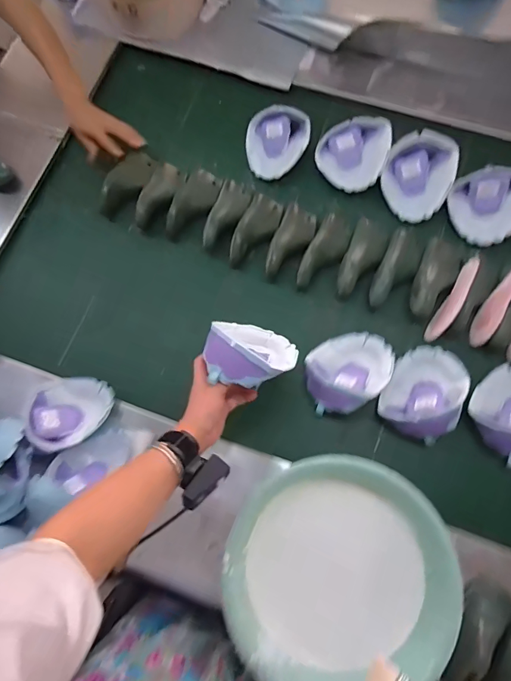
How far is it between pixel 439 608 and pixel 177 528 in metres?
0.40

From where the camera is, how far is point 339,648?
615 mm

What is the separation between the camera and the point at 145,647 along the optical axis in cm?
53.2

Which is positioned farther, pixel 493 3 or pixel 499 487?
pixel 493 3

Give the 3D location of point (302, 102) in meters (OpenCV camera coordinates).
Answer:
(0.105, -0.526, 0.922)

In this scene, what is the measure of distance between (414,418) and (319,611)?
357 mm

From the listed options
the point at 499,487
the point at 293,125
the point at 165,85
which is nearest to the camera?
the point at 499,487

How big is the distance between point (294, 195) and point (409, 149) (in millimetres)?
236

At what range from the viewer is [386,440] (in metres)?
0.70

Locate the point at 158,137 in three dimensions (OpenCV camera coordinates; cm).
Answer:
(-22.0, -45.8, 94.3)

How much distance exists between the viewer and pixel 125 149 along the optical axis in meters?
0.86

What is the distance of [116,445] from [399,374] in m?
0.52

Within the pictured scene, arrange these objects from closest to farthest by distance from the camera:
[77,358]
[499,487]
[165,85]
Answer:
[499,487] → [77,358] → [165,85]

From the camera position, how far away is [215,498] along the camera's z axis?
0.67m

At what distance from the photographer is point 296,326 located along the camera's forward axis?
764 mm

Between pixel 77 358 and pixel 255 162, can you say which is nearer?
pixel 77 358

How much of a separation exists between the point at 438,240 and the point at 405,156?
0.583 feet

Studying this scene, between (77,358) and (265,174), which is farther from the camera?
(265,174)

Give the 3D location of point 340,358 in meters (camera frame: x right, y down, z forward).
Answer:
(0.154, 0.035, 0.730)

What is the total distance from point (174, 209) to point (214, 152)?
21.9 centimetres

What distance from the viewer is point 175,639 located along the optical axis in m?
0.56

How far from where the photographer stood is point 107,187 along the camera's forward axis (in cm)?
83.2

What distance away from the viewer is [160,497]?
464mm
